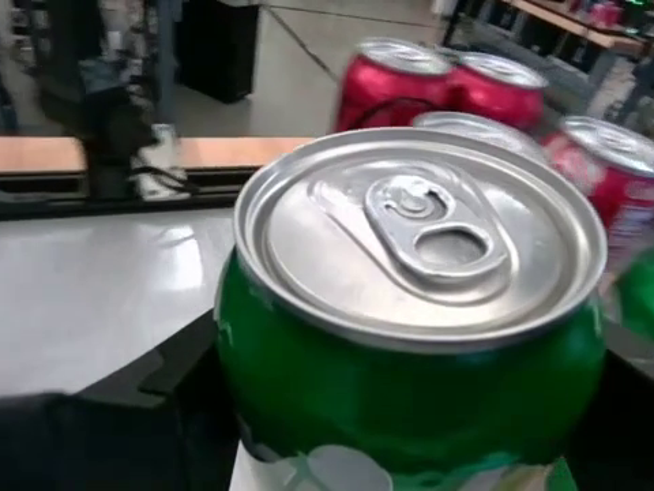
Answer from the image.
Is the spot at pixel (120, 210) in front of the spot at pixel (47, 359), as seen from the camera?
no
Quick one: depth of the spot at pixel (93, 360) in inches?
15.4
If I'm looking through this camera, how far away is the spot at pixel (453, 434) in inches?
2.5
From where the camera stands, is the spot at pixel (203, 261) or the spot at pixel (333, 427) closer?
spot at pixel (333, 427)
